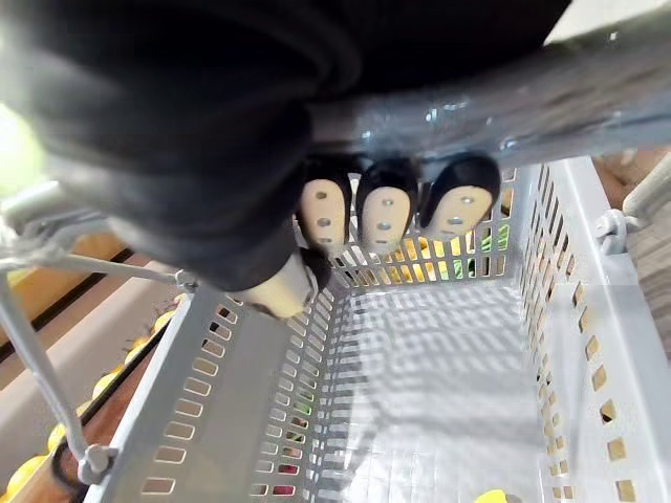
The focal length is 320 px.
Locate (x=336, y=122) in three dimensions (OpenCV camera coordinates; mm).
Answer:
(2, -33, 73)

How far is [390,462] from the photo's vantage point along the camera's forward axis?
30.3 cm

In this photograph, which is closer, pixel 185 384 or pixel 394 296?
pixel 185 384

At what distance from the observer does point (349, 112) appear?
71mm

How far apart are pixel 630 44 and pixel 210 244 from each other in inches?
3.42

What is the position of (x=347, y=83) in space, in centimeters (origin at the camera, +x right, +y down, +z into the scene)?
(0.4, -3.7, 6.4)

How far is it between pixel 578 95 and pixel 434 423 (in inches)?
12.36

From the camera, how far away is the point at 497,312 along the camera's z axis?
0.336m

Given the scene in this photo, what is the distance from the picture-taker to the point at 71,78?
4.1 cm

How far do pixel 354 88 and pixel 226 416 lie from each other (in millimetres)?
258

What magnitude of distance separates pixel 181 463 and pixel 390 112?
248mm

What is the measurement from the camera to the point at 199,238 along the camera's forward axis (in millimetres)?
65

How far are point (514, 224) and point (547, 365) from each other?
0.122 meters

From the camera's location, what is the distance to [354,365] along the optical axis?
36.8 centimetres

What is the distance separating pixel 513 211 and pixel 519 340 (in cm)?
12.9

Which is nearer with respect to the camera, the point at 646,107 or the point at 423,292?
the point at 646,107

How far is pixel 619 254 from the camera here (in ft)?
0.507

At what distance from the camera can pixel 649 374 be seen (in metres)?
0.110

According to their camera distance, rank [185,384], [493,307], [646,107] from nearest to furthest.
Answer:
[646,107] → [185,384] → [493,307]

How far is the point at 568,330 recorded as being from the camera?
0.171 meters

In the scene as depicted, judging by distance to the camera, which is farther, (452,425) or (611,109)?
(452,425)

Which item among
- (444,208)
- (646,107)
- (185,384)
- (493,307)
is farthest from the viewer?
(493,307)

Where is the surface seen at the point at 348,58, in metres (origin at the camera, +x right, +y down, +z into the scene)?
(0.004, -0.038, 0.059)
